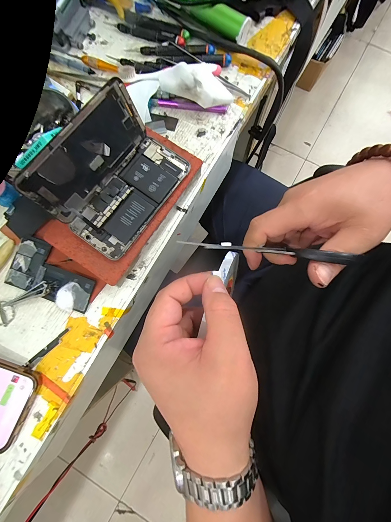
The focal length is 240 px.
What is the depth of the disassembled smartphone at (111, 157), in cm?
23.9
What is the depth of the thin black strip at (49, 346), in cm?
26.9
